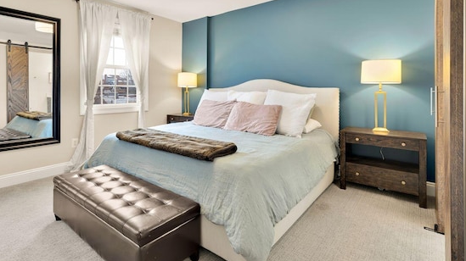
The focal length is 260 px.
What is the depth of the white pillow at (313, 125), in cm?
304.3
